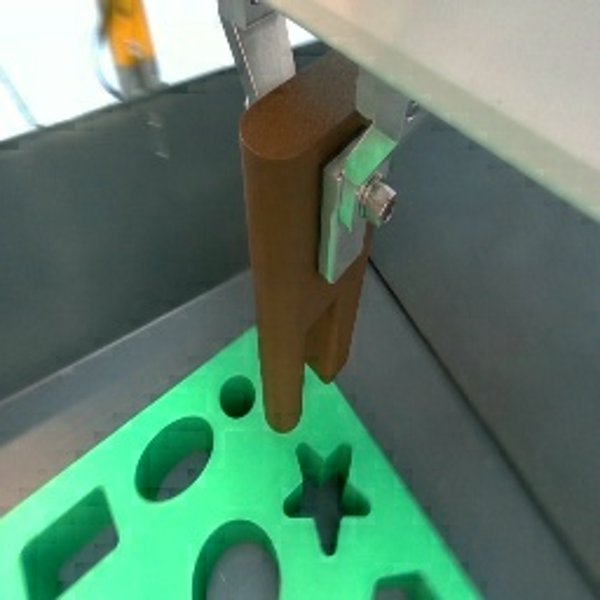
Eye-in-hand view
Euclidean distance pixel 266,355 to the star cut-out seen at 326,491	0.15 metres
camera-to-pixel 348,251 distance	0.15 metres
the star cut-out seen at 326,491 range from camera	0.28 metres
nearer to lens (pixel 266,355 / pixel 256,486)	pixel 266,355
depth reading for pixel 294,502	0.25 metres
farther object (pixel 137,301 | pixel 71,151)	pixel 137,301
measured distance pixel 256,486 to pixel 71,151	0.23 metres
